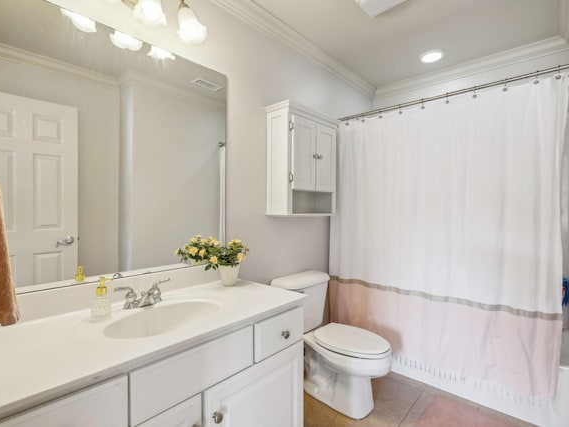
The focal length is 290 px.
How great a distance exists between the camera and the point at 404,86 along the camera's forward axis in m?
2.79

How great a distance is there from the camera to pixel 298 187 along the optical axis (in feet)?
6.14

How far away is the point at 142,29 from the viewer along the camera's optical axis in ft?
4.39

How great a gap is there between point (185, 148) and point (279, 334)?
1.02m

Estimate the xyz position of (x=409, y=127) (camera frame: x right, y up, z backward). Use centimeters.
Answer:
(85, 58, -201)

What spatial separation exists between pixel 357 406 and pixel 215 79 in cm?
203

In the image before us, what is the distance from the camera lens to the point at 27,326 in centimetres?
98

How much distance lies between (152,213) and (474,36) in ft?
7.91

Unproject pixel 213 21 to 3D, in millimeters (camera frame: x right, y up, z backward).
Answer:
(-390, 1052, -1604)

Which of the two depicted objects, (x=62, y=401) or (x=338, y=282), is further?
(x=338, y=282)

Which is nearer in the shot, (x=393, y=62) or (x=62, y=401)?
(x=62, y=401)

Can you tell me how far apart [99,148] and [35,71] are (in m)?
0.32

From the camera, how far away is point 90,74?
1198 mm

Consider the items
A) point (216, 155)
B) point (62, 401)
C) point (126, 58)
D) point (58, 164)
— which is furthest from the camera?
point (216, 155)

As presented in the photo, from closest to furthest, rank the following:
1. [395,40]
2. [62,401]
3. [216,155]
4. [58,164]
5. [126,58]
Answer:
[62,401], [58,164], [126,58], [216,155], [395,40]

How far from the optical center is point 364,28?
199 cm

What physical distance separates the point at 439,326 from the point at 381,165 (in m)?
1.13

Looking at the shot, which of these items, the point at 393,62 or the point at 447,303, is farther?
the point at 393,62

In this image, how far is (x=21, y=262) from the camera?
104 cm

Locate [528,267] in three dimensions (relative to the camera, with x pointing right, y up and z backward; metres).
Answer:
(1.31, -0.29, -1.60)

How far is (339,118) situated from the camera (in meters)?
2.51

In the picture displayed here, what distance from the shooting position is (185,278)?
148 centimetres

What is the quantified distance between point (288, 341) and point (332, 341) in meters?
0.57
